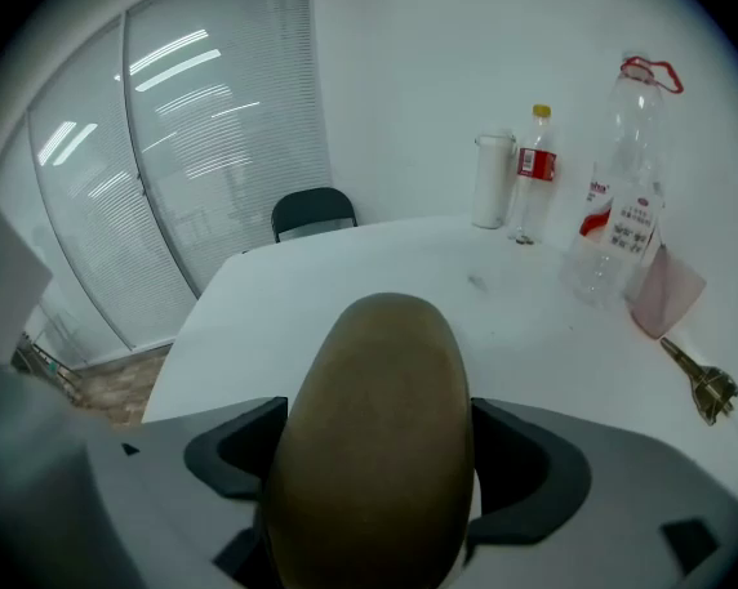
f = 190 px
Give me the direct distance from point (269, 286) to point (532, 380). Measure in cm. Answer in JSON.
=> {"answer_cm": 31.4}
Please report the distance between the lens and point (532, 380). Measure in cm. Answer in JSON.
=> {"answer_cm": 11.6}
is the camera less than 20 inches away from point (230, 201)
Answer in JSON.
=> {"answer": false}
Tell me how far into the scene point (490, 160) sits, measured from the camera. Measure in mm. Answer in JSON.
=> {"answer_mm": 298}
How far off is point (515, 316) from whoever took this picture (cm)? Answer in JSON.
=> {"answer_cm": 17.0}
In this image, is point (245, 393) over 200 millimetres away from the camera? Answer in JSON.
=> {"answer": false}
